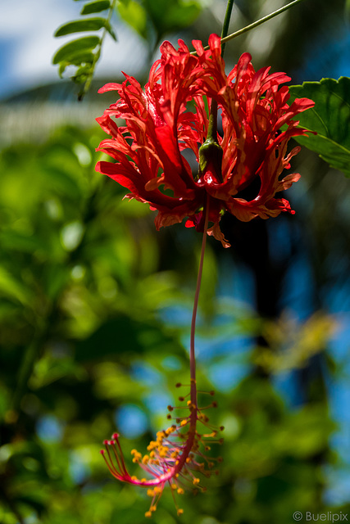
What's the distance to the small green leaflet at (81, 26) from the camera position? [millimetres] ~276mm
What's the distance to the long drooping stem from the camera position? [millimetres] ~250mm
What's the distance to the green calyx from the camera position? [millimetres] ~247mm
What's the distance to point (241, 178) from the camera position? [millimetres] ~242mm
